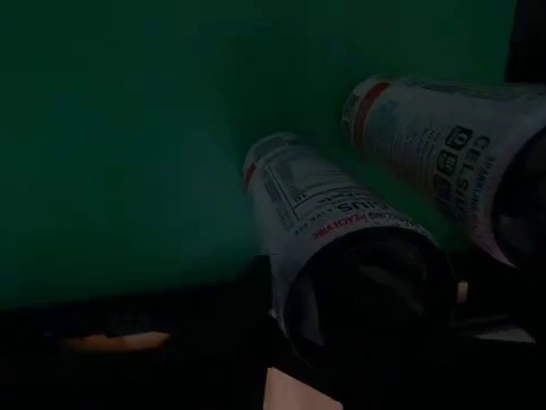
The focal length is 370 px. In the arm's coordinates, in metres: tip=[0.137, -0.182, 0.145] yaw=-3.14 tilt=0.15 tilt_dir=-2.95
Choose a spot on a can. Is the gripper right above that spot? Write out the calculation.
Can: pixel (502, 149)
Spot straight below the gripper: (290, 272)
Gap right in the picture ~ 0.060 m
Gap up in the picture ~ 0.035 m
Picture right, in the arm's axes = (cos(yaw), sin(yaw)) = (cos(-3.14), sin(-3.14)) = (-1.000, -0.002)
Picture up, in the arm's axes = (-sin(yaw), cos(yaw)) = (0.002, -1.000)
Move = gap right * picture right + gap up * picture up = 0.060 * (-1.000, -0.002) + 0.035 * (0.002, -1.000) = (-0.060, -0.035) m
Target = tip + move = (0.137, -0.182) + (-0.060, -0.035) = (0.077, -0.217) m
Distance to move = sqrt((-0.060)**2 + (-0.035)**2) = 0.069 m
Lined up (within 0.02 m)? 0.069 >= 0.02, so no
